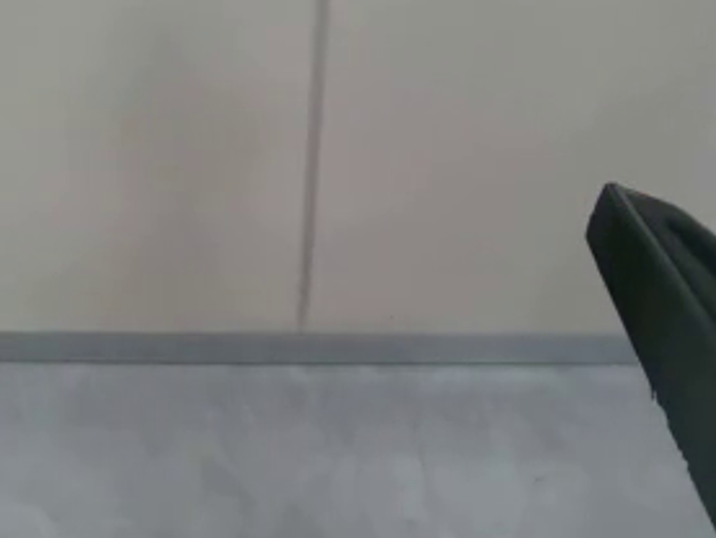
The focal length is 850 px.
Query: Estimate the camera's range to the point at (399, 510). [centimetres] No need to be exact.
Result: 83 centimetres
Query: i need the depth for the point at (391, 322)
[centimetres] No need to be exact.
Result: 84 centimetres
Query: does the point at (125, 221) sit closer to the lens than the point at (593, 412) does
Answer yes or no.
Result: yes
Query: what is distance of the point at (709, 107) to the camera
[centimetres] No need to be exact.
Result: 70 centimetres
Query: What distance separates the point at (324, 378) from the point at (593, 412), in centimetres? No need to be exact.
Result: 28 centimetres
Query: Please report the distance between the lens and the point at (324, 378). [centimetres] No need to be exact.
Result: 92 centimetres
